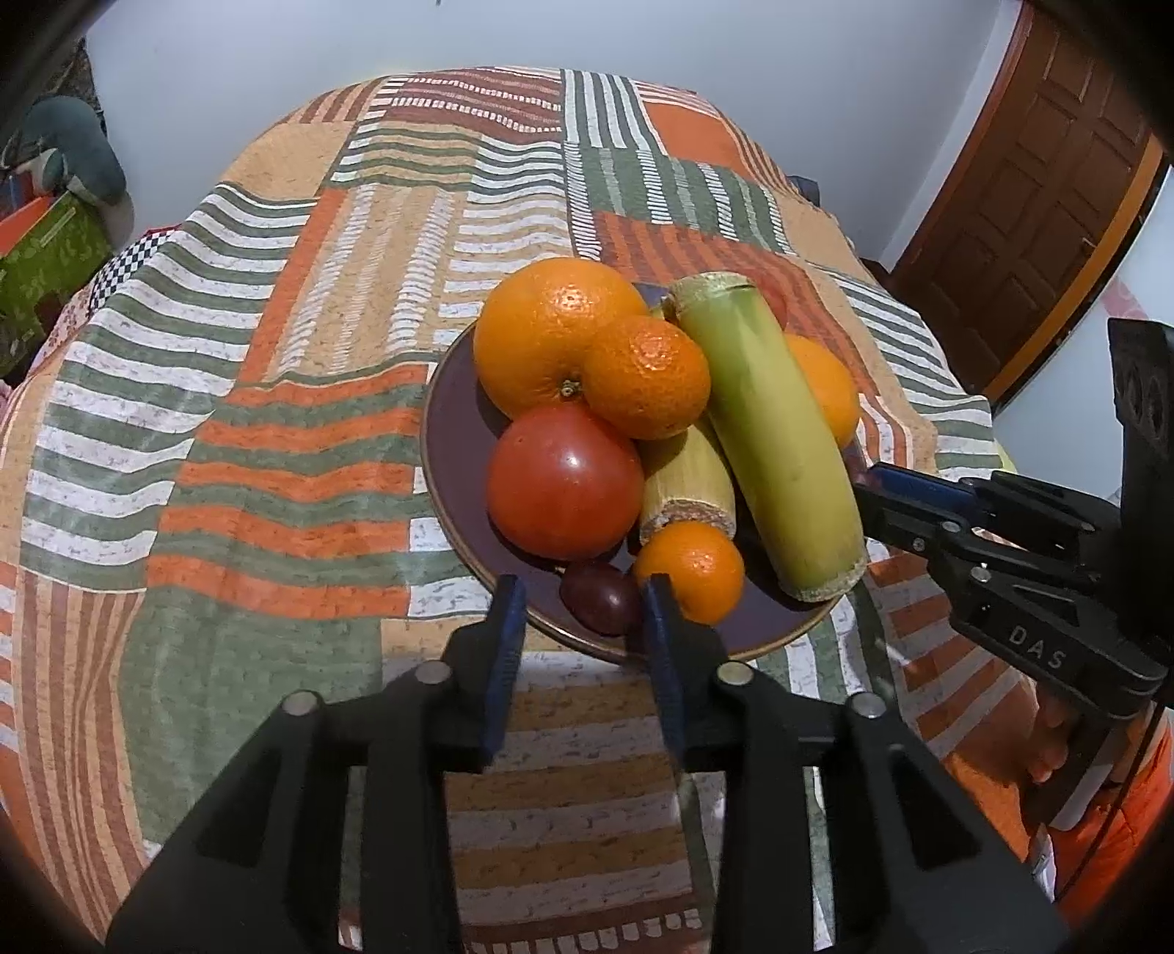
1. Moving the striped patchwork cloth seen at (294, 440) horizontally to reach the red tomato seen at (566, 481): right or left?
A: left
B: right
B
2. Along the horizontal axis of the image, is the dark purple fruit seen at (599, 598) left or right of the striped patchwork cloth seen at (294, 440)?
A: right
B: left
A
3. Down or up in the picture: which way must the dark plate seen at (448, 440) go to end up at the dark purple fruit seen at (599, 598)?
A: up
B: down
B
4. Relative to where the dark purple fruit seen at (599, 598) is in the frame, is the striped patchwork cloth seen at (294, 440) up or down?
A: down
B: up
B
5. From the dark plate seen at (448, 440), in which camera directions and by how much does the red tomato seen at (566, 481) lie? Left/right, up/down, forward/back please.
A: right by 0.04 m, down by 0.01 m, back by 0.03 m
B: left by 0.04 m, down by 0.01 m, back by 0.03 m
A
